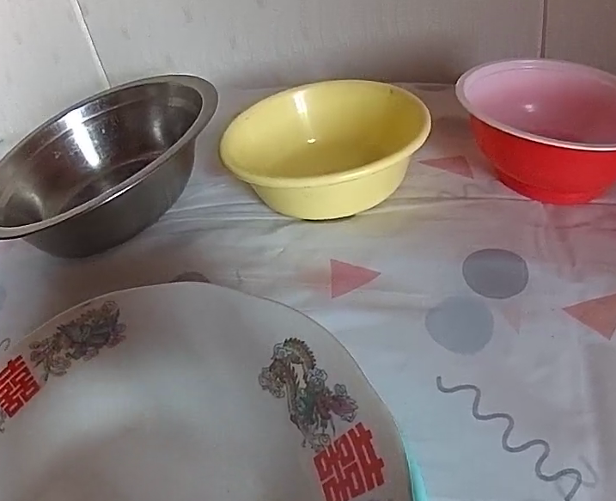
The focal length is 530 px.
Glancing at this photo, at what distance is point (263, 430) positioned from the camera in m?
0.17

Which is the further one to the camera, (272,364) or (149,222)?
(149,222)

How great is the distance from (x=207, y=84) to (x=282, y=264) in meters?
0.15

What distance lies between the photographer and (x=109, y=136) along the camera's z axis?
1.263 ft

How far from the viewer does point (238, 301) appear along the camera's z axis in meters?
0.19

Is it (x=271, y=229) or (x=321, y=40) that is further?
(x=321, y=40)

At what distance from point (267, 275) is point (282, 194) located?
0.138 feet

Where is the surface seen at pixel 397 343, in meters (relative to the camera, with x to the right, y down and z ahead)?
(0.038, 0.039, 0.222)

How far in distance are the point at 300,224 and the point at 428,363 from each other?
11.5cm

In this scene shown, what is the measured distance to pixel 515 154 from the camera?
0.832 feet

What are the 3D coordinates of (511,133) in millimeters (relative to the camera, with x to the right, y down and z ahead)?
(95, -60, 240)

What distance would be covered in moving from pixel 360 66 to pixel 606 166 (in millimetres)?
265

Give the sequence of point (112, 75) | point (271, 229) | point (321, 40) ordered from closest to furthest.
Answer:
point (271, 229)
point (321, 40)
point (112, 75)

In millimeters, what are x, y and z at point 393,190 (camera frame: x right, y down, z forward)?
(47, -34, 293)

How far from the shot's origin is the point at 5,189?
33.6cm

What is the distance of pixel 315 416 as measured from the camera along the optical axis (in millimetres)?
157

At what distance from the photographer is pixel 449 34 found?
418 mm

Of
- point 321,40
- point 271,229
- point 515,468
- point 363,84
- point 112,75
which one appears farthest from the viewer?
point 112,75

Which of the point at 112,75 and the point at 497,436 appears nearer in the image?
the point at 497,436

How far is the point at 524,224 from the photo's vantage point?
10.36 inches

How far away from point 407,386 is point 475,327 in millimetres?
42

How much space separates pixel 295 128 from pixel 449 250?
0.13m

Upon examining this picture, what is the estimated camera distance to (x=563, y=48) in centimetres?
40.4
